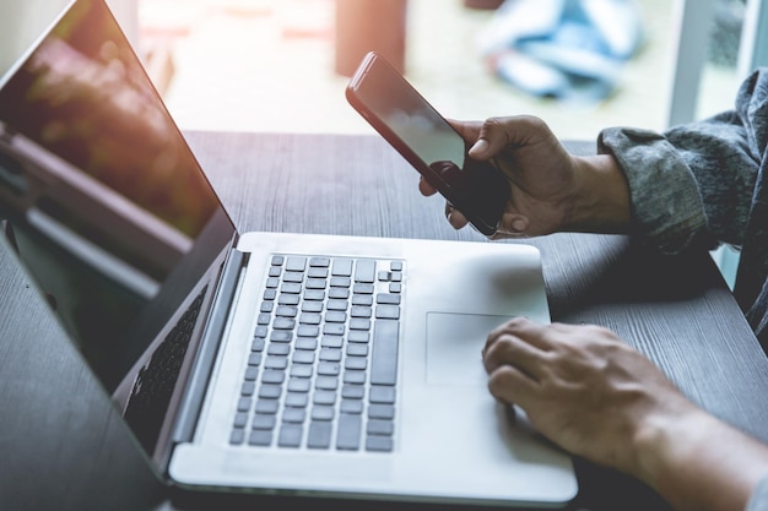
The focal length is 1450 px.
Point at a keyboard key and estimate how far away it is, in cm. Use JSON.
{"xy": [384, 352], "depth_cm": 170.2}
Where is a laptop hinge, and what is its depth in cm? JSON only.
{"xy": [209, 347], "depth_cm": 168.9}
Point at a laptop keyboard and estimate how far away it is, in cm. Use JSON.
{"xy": [323, 355], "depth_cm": 168.0}
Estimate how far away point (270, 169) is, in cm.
216.6
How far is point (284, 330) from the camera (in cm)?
172.6
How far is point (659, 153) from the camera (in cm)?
200.8
